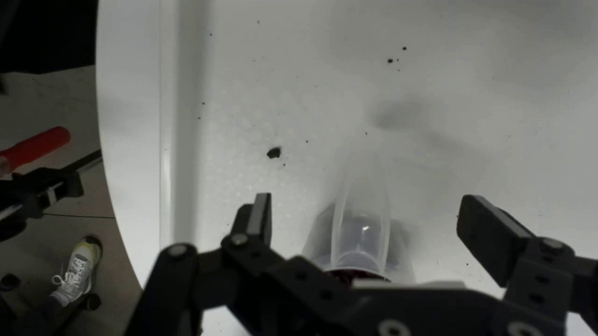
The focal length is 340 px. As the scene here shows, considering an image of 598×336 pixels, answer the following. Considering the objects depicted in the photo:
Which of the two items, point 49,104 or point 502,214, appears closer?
point 502,214

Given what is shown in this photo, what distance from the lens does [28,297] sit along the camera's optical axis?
4.784 feet

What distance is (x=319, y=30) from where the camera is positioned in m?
0.212

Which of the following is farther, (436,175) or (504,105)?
(436,175)

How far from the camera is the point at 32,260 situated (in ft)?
4.512

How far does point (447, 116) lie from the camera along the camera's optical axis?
0.726 feet

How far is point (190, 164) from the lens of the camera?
0.848ft

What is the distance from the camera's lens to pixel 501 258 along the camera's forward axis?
0.130 m

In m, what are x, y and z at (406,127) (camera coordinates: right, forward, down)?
(0.072, 0.228, -0.027)

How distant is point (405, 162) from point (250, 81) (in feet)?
0.392

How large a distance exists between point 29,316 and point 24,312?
1.049ft

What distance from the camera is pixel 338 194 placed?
0.833 ft

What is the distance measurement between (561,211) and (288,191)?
190 millimetres

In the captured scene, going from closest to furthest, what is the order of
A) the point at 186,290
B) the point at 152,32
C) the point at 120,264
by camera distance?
1. the point at 186,290
2. the point at 152,32
3. the point at 120,264

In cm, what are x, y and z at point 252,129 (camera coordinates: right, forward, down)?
(-3.2, 24.4, -2.8)

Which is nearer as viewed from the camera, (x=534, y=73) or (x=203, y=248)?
(x=534, y=73)

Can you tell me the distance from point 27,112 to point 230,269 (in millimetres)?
1346

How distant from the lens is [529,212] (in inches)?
9.41

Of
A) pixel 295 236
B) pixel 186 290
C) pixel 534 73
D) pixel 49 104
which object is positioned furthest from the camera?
pixel 49 104

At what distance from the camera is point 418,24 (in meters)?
0.203

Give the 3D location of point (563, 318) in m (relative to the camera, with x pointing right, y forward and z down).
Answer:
(0.061, 0.078, 0.034)

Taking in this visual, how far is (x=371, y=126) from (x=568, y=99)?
11.7cm

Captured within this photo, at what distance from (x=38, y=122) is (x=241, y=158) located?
1202mm
